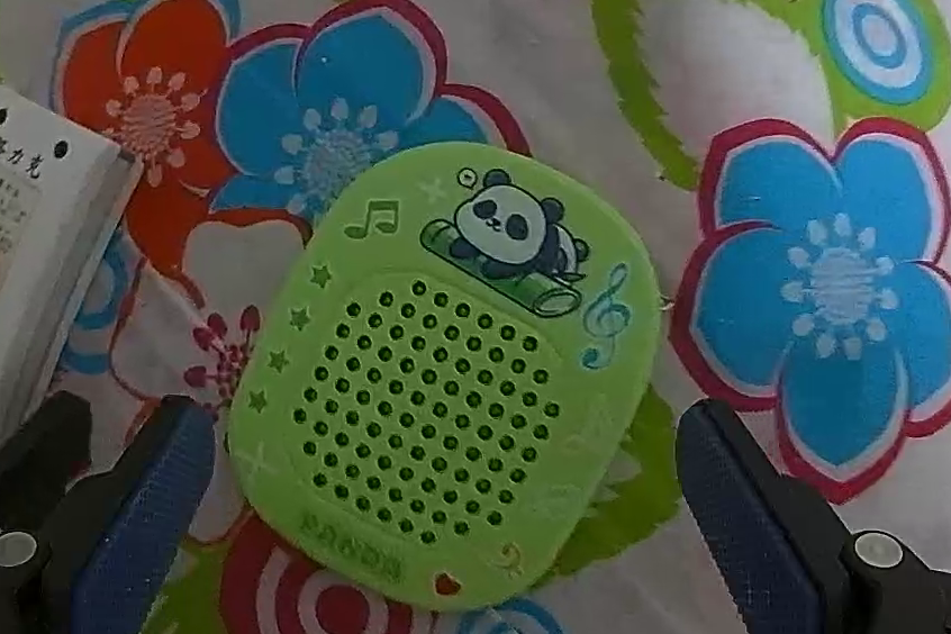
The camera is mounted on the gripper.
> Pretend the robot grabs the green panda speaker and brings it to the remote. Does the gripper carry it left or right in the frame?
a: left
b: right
a
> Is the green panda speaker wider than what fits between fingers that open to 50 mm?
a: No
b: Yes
b
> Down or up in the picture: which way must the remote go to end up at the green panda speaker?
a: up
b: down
b
